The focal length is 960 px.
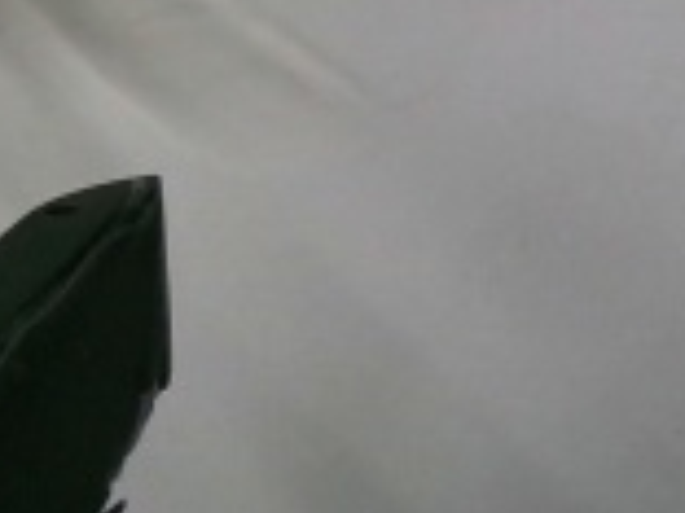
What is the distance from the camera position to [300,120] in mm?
178

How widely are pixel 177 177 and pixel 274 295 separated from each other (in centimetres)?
3.3

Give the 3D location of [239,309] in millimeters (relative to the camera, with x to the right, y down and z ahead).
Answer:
(-16, 8, 157)

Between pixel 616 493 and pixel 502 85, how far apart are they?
0.08 metres

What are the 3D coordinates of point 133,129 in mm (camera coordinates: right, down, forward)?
(-39, -24, 184)

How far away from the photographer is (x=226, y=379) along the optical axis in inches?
5.94

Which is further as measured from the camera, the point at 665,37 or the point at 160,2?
the point at 160,2

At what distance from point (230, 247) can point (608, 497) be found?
73mm

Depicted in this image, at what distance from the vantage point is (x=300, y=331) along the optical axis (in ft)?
0.50

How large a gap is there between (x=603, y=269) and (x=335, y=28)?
0.08 m

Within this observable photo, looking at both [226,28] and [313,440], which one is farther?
[226,28]

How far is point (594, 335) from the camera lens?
14.3cm

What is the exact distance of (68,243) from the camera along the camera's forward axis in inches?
3.08

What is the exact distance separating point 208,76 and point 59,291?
0.12 m

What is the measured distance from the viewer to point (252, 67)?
18.8 centimetres

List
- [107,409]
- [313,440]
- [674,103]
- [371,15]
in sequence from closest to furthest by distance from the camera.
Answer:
[107,409]
[313,440]
[674,103]
[371,15]

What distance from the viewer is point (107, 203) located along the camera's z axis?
8.5 centimetres

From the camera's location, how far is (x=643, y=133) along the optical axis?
0.16 m

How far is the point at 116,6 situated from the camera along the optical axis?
8.11 inches

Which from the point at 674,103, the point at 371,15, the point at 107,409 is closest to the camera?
the point at 107,409

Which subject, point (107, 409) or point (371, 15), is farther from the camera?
point (371, 15)

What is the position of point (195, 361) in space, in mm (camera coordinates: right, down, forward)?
(-22, 16, 153)

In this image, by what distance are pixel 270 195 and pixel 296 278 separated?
19mm
